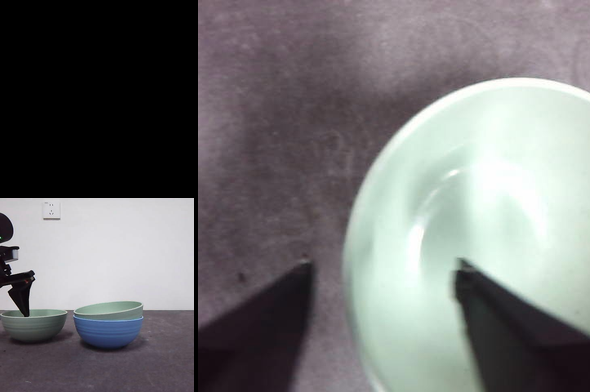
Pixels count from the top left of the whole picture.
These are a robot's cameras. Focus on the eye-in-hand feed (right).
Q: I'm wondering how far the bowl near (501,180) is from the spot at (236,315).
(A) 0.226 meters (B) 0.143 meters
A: (B)
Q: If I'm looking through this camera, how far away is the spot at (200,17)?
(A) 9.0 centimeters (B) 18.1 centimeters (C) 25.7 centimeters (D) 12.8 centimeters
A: (B)
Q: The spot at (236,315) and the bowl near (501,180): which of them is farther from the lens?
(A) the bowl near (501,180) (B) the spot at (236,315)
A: (A)
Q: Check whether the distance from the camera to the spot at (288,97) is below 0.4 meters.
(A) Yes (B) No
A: (A)
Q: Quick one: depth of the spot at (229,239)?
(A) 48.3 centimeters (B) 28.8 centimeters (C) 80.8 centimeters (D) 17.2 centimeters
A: (D)
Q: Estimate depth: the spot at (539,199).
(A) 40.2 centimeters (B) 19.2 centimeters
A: (B)
